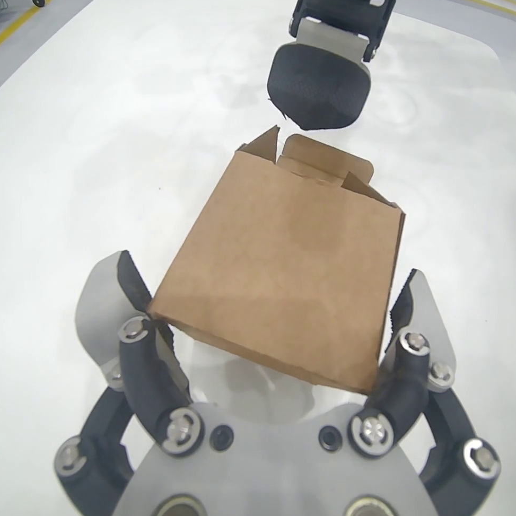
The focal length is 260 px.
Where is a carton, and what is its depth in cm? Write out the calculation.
Position in the image: (281, 273)
Endpoints: (198, 218), (389, 291)
Apparent size = √((389 − 198)² + (291 − 218)²) = 204 px
True size ≈ 8.3 cm
Distance from the camera = focal length × true size / apparent size = 260 × 8.3 / 204 = 10.6 cm
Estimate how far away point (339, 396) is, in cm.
15.2
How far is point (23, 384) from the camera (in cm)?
13.4
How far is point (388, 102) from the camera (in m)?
0.276
